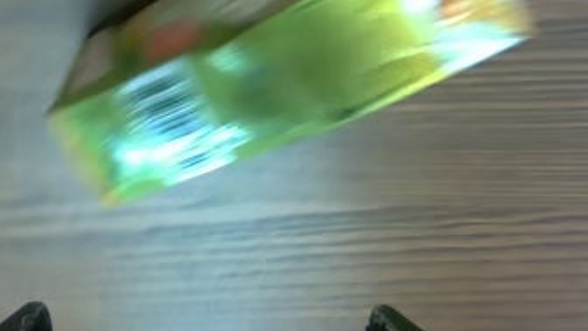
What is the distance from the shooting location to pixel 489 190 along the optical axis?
262mm

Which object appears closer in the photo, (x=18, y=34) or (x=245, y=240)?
(x=18, y=34)

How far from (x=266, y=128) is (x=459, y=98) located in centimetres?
10.9

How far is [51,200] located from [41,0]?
9.4 centimetres

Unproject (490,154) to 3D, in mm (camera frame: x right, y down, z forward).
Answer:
(80, -5, 250)

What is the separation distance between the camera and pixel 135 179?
0.528ft

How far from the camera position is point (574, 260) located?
29.5cm

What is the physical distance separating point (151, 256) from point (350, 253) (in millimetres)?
94

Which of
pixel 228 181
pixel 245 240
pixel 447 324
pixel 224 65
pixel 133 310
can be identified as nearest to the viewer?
pixel 224 65

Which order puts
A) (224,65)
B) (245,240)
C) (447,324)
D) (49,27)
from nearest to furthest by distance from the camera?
(224,65) → (49,27) → (245,240) → (447,324)

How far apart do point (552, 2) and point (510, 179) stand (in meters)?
0.079

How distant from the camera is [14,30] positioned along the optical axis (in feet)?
0.630

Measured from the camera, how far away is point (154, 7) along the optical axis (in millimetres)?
183

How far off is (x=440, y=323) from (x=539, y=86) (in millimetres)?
141

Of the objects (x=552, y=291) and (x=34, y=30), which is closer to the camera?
(x=34, y=30)

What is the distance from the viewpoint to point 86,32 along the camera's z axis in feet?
0.644

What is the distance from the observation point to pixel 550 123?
244 millimetres

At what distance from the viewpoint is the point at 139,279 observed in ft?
0.905

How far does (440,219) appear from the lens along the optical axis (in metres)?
0.270

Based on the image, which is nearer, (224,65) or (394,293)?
(224,65)

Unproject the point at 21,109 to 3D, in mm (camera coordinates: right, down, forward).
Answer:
(-108, -22, 212)

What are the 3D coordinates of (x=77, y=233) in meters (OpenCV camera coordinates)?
(-0.100, 0.032, 0.254)

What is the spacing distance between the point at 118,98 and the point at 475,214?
181 millimetres
